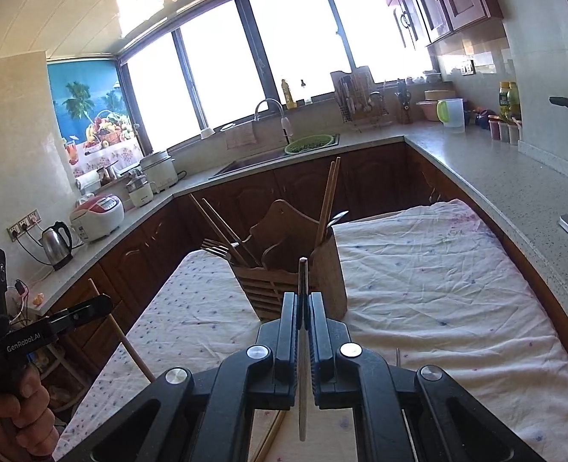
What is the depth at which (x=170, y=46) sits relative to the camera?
5.812 ft

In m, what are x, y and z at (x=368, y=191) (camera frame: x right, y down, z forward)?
(0.446, -0.211, 1.342)

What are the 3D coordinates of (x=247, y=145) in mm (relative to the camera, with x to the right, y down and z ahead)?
(-276, -634, 1894)

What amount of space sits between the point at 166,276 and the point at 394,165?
1412mm

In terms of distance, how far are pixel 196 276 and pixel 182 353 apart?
25.7cm

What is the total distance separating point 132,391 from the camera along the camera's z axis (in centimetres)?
33.4

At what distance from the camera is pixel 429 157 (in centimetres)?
79.7

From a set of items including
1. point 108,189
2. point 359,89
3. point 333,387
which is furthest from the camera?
point 108,189

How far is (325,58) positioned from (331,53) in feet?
0.207

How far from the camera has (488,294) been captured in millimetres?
297

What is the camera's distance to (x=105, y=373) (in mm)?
383

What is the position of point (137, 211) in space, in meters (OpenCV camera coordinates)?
(-0.931, -0.120, 1.484)

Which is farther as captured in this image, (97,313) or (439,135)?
(439,135)

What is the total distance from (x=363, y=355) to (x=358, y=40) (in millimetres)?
2127

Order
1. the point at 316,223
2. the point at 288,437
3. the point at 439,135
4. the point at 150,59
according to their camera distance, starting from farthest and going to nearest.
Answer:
the point at 150,59
the point at 439,135
the point at 316,223
the point at 288,437

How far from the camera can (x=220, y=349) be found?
0.392m

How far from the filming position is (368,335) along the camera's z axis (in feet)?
1.078

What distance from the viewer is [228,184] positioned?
4.883ft

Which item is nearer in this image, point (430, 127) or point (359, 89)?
point (430, 127)

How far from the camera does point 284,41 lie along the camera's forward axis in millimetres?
1647

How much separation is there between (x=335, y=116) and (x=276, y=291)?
1.601m

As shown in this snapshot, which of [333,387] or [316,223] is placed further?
[316,223]

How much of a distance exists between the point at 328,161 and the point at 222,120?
1206 mm
